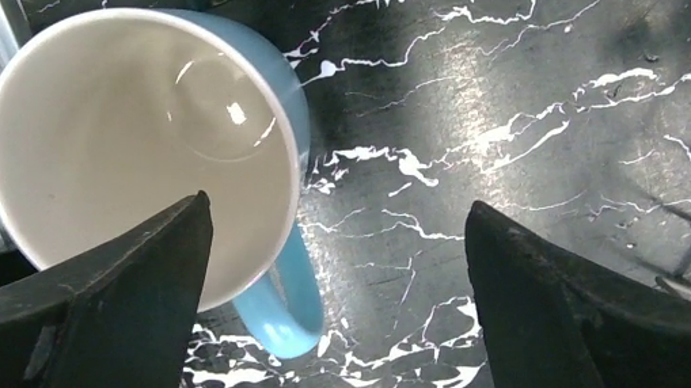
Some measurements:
Projected onto the approach axis, the distance from the fingertips to the cup at (x=126, y=111) comes to 52 millimetres.
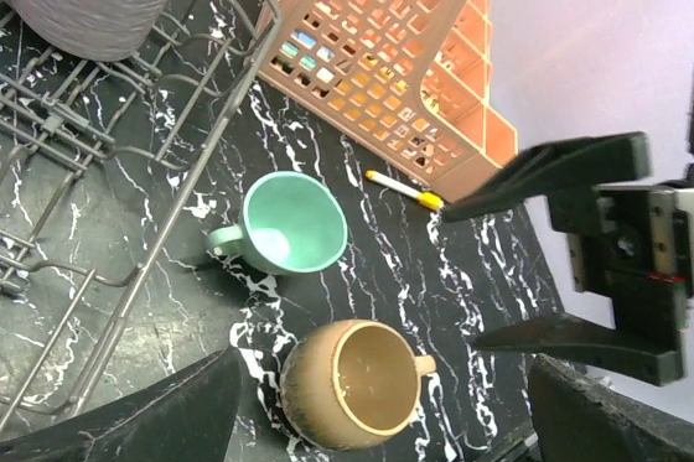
Projected onto the approach axis, the distance from the fingertips to the cream ceramic mug at (x=351, y=378) comes to 135 millimetres.
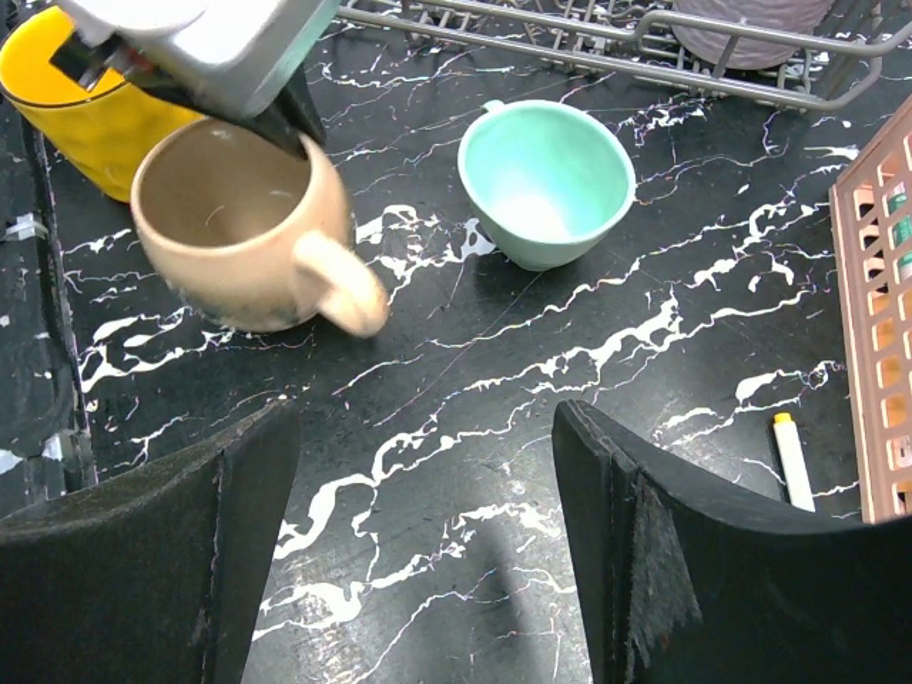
Projected onto the approach axis, the distance from the fingertips to the yellow cup at (x=109, y=127) comes to 201 millimetres.
